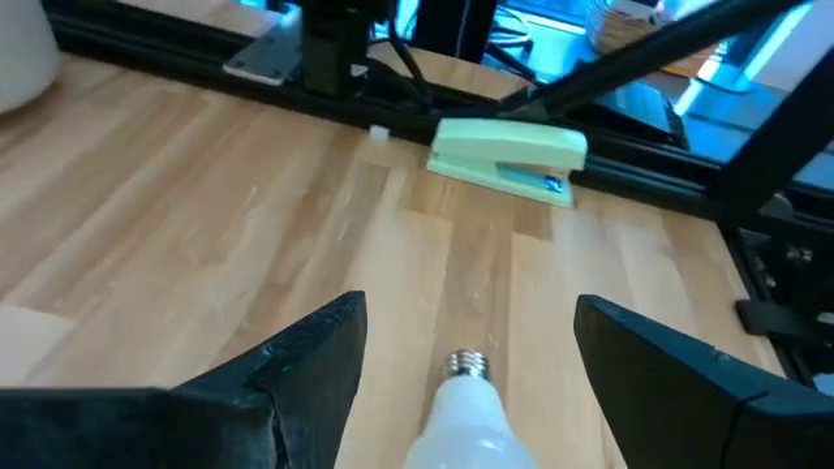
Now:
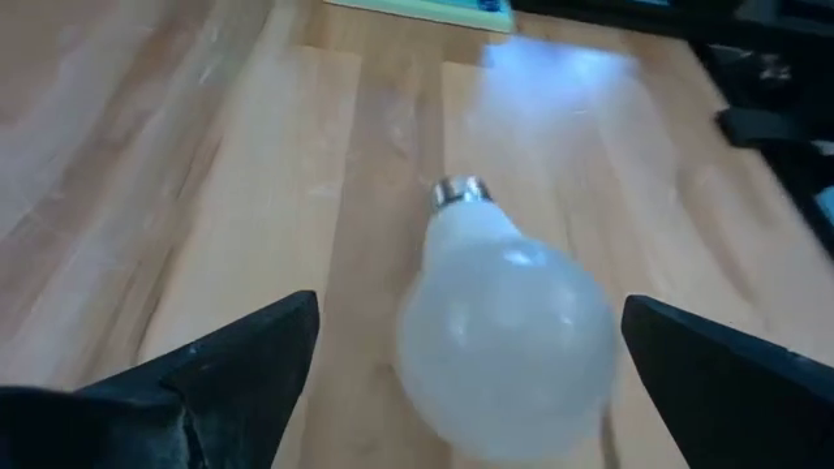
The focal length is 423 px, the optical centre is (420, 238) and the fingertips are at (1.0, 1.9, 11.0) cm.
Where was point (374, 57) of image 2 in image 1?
[461, 225]
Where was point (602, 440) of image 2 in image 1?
out of view
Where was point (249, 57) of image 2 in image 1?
[372, 218]
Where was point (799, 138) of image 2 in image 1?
[808, 336]
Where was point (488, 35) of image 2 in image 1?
[551, 210]
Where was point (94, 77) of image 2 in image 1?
[268, 229]
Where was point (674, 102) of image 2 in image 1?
[700, 285]
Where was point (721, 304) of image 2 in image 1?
out of view
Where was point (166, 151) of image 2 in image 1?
[315, 296]
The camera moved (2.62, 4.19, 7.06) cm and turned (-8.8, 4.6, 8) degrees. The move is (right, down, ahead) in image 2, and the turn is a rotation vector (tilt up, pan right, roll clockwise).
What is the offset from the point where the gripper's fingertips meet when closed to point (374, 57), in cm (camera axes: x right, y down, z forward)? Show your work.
Match in image 1: (461, 225)
Lens distortion: small
With the camera's turn undone = (461, 225) rotated by (8.8, -4.6, -8) degrees = (421, 156)
Disparity in y = 156 − 57 = 99 px
Pixels from centre = 156 − 238 = -82 px
Depth = (focal length × move down − pixels from centre × move ahead) / disparity = (423 × 4.19 − (-82) × 7.06) / 99 = (1772.37 − (-578.92)) / 99 = 2351.29 / 99 = 23.8 cm
Right of the camera = (x − centre x) × depth / focal length = (374 − 420) × 23.8 / 423 = -2.6 cm
Down from the camera = (y − centre y) × depth / focal length = (57 − 238) × 23.8 / 423 = -10.2 cm
Offset = (right, down, depth) − fingertips = (-2.6, -10.2, 23.8) − (1.0, 1.9, 11.0) = (-3.6, -12.1, 12.8) cm
Would the fingertips close on that exact spot? no
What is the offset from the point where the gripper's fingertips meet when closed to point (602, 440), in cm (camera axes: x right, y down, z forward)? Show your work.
Match in image 1: out of view, so can't triangulate
Depth ≈ 13.3 cm
Right of the camera = (x − centre x) × depth / focal length = (602 − 420) × 13.3 / 423 = 5.7 cm
Down from the camera = (y − centre y) × depth / focal length = (440 − 238) × 13.3 / 423 = 6.4 cm
Offset = (right, down, depth) − fingertips = (5.7, 6.4, 13.3) − (1.0, 1.9, 11.0) = (4.7, 4.5, 2.3) cm
Would the fingertips close on that exact spot? no
